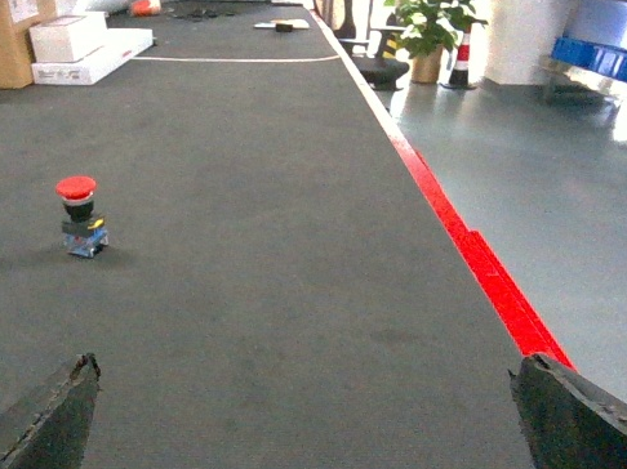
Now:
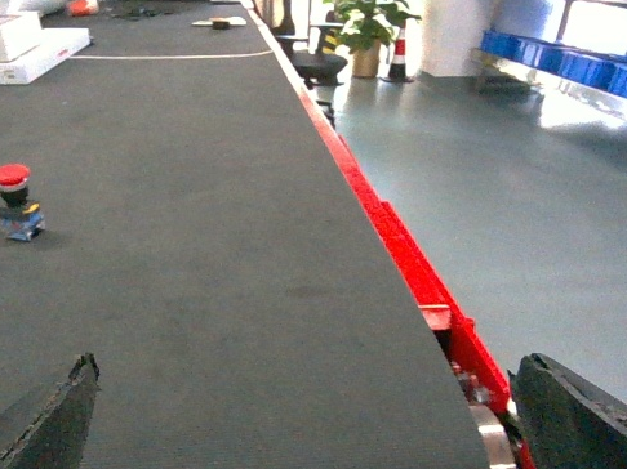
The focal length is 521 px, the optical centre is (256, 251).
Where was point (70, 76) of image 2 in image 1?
[133, 78]
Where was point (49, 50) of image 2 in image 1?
[113, 51]
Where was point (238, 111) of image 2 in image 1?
[306, 120]
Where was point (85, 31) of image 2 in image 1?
[149, 32]
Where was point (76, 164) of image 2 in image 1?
[140, 173]
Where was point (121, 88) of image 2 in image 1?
[185, 92]
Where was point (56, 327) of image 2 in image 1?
[119, 362]
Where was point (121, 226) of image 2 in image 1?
[188, 245]
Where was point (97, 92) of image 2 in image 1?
[160, 95]
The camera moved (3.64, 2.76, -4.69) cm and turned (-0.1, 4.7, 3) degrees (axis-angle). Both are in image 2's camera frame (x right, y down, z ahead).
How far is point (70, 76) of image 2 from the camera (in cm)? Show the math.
Same point in image 1: (133, 78)
Lens distortion: small
Corrected for the turn = (133, 78) rotated by (0.1, -4.7, -3) degrees = (78, 81)
Parallax in x = 78 − 70 = 8 px, too small to triangulate
Depth ≈ 127.2 cm
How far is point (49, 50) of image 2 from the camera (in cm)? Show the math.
Same point in image 1: (113, 51)
Lens distortion: small
Corrected for the turn = (113, 51) rotated by (0.1, -4.7, -3) degrees = (55, 54)
Parallax in x = 55 − 49 = 6 px, too small to triangulate
Depth ≈ 134.4 cm
